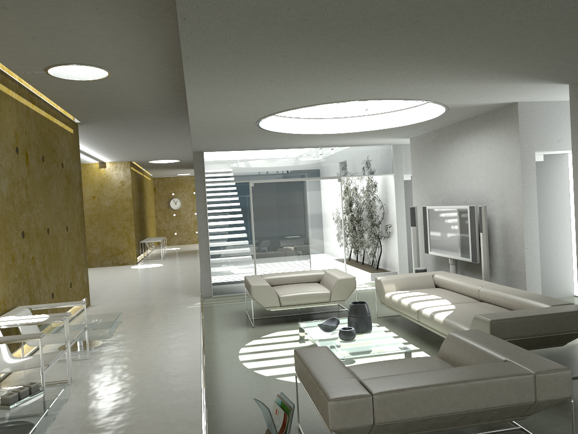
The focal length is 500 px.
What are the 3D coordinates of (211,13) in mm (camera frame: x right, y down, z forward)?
(-428, -1121, 2758)

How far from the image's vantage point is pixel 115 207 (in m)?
15.9

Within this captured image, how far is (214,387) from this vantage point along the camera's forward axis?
15.0 feet

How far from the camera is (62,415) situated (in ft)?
13.5

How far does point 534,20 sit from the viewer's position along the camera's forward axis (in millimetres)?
3171

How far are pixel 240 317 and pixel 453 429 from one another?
476 centimetres

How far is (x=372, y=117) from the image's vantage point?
25.3 feet

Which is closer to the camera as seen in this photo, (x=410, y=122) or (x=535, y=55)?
(x=535, y=55)

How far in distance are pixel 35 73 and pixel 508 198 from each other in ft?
19.3

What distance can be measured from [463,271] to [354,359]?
3158 millimetres

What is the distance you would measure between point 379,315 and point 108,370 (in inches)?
143

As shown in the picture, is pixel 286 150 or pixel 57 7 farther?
pixel 286 150

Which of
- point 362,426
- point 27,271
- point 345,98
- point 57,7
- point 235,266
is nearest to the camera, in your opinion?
point 362,426

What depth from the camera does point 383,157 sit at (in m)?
9.91

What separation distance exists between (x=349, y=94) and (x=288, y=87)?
2.47 feet

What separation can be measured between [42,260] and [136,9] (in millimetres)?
3908

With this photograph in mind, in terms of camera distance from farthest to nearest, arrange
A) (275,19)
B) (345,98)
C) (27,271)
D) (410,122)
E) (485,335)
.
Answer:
(410,122)
(27,271)
(345,98)
(485,335)
(275,19)

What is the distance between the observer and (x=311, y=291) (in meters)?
6.90

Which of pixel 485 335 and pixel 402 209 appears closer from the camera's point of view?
pixel 485 335

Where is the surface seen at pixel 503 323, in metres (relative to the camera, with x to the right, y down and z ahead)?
(1.78, 0.88, 4.16)

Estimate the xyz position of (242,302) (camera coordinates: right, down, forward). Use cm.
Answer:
(-79, 146, 857)

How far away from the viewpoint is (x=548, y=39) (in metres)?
3.61

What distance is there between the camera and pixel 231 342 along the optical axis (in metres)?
6.08
